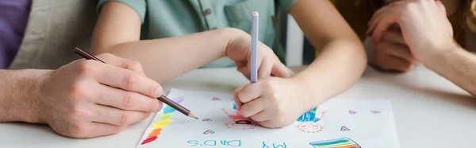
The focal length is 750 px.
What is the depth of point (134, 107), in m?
1.031
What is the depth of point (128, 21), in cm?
124.8
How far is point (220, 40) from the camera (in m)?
1.193
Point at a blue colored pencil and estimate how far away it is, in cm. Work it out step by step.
Pixel: (255, 46)
Edges: (254, 82), (255, 11)
Apparent span = sqrt((255 - 254)^2 + (82 - 11)^2) = 71 px
True span ≈ 9.2 cm
Depth = focal length * true span / apparent span = 750 * 9.2 / 71 = 97.2 cm
